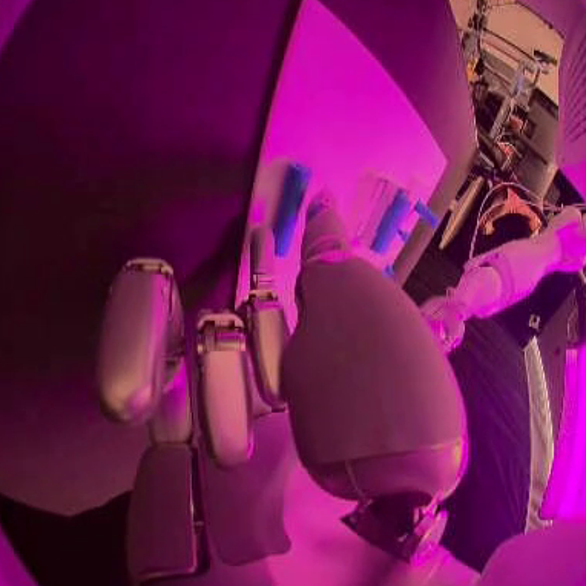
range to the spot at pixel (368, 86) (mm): 109
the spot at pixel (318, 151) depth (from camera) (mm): 121
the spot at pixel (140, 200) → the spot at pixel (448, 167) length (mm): 505
